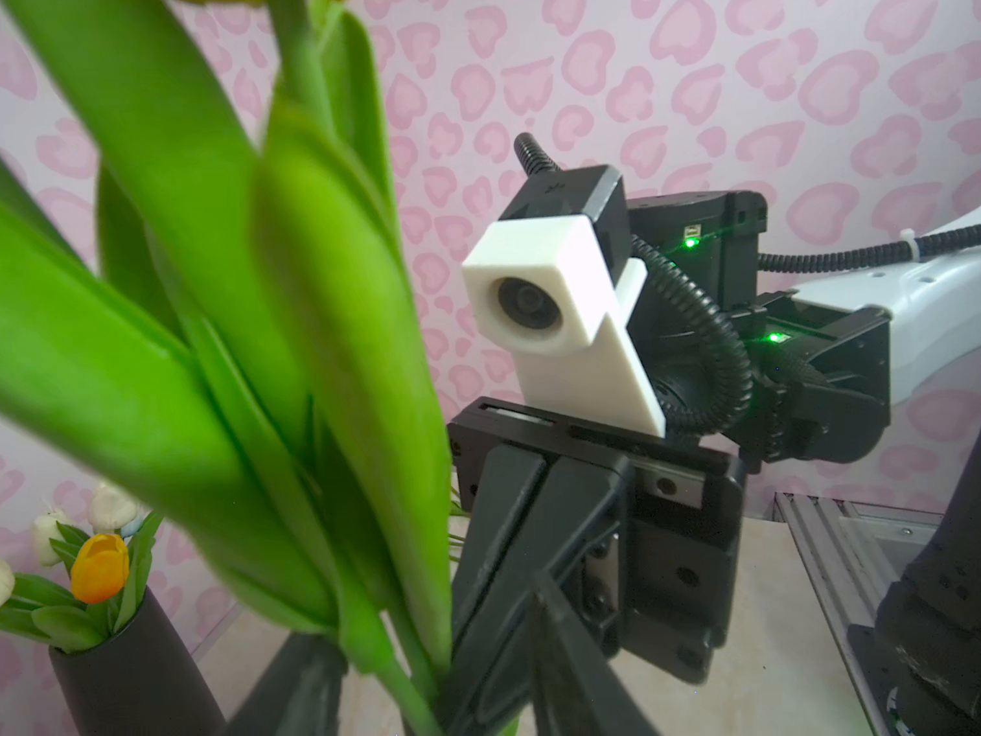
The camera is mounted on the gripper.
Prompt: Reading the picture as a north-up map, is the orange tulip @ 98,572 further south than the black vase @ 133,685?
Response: no

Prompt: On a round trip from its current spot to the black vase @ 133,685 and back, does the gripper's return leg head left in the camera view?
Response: no

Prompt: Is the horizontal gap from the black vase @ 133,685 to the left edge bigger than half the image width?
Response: no

